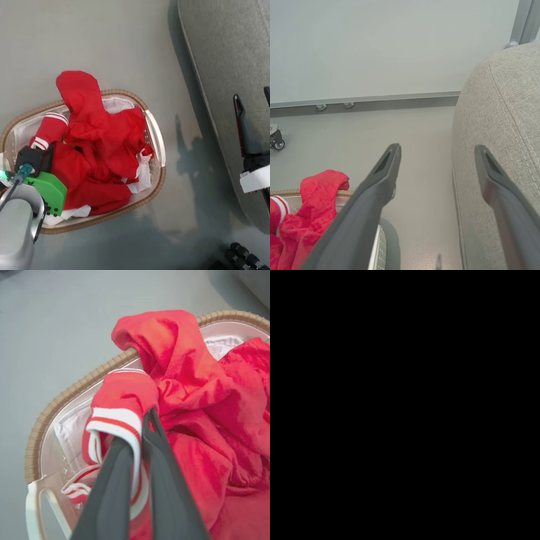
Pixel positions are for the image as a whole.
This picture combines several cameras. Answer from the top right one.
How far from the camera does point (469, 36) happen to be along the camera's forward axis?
0.48m

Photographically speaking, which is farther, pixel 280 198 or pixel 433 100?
pixel 433 100

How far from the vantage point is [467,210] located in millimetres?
227

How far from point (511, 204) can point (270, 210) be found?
1.274 ft

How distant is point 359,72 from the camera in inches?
23.23

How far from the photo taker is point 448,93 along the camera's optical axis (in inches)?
24.67

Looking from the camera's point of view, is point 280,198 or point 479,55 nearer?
point 280,198

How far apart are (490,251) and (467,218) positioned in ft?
0.24

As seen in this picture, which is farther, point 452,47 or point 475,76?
point 452,47

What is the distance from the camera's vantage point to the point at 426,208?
1.473 ft

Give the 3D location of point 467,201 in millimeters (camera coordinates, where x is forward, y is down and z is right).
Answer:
(227, 86, 80)

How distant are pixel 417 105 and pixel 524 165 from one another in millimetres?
584

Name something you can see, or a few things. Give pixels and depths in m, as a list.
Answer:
- wall rail (358, 97): 0.665 m

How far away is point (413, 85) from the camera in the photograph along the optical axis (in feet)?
2.02

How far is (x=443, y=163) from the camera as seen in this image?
52.2 centimetres

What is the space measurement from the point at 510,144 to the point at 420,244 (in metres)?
0.34

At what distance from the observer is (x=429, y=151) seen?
1.842ft

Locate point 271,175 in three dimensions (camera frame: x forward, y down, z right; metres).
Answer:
(0.595, 0.121, -0.397)
